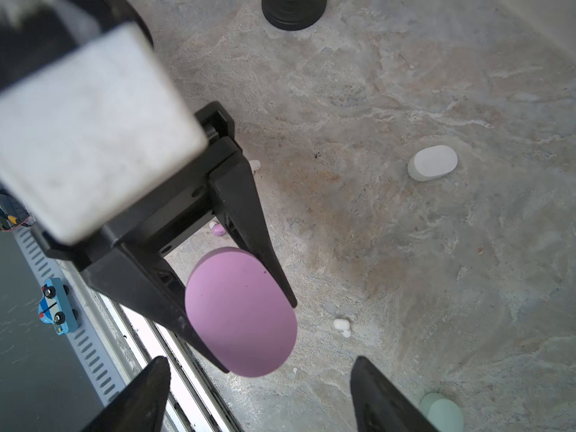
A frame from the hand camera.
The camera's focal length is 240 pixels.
Lining my fingers up with the white earbud at [342, 326] takes a sideways move of 0.115 meters right.
The white earbud at [342, 326] lies ahead of the gripper tips, along the gripper axis, by 0.176 meters.
Horizontally, the blue toy car at [56, 306] is offset from the gripper to the left.
The axial distance from the jaws to the blue toy car at [56, 306] is 0.204 meters.
